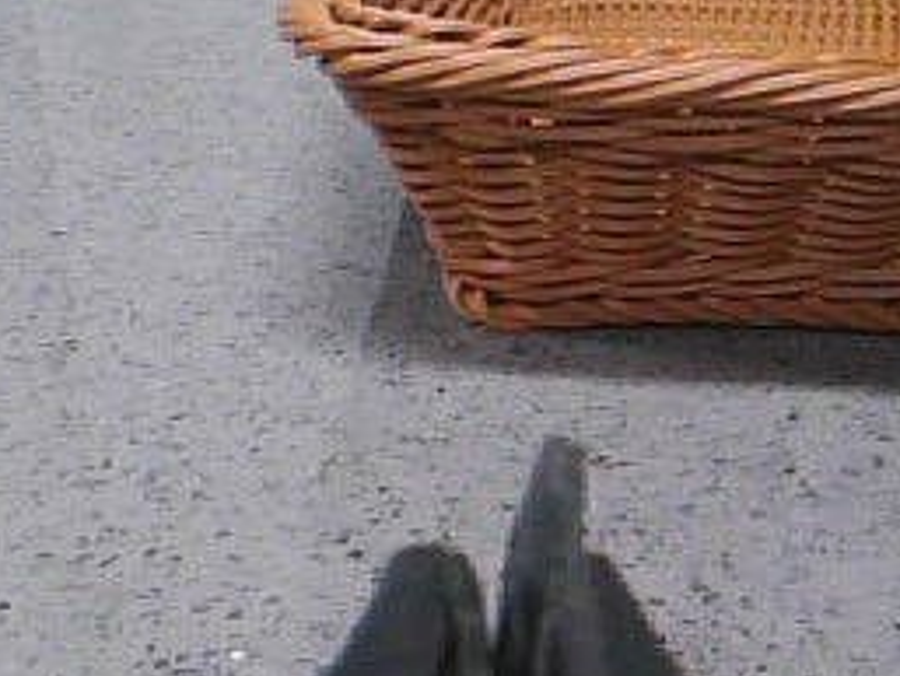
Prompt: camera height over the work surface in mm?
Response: 156 mm.

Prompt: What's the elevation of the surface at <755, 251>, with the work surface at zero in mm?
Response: 24 mm.

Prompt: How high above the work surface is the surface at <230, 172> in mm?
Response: 0 mm.

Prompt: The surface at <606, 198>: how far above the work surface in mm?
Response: 36 mm.

